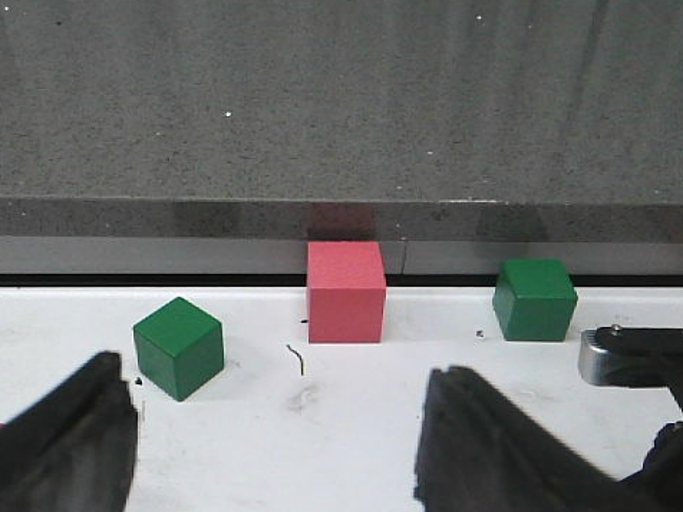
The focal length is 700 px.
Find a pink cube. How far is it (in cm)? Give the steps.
Position in the image: (345, 284)
Endpoints: (346, 241), (346, 342)
Size in pixels = 342 - 241 = 101 px
Real size ~ 8.2 cm
Distance = focal length * real size / size in pixels = 700 * 8.2 / 101 = 56.8 cm
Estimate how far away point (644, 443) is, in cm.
49.8
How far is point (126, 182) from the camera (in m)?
0.589
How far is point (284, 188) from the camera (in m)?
0.585
